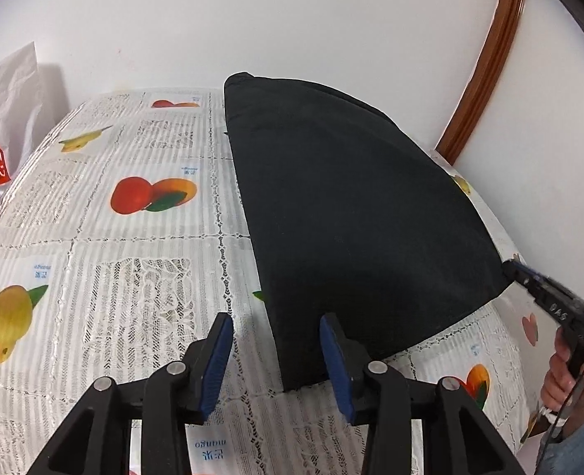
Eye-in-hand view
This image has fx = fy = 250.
the surface at <255, 125> camera distance: 238mm
the surface at <262, 93> camera distance: 284mm
the surface at <324, 268> camera distance: 154mm
the surface at <477, 339> camera distance: 201mm
the surface at <202, 463> camera distance: 85mm
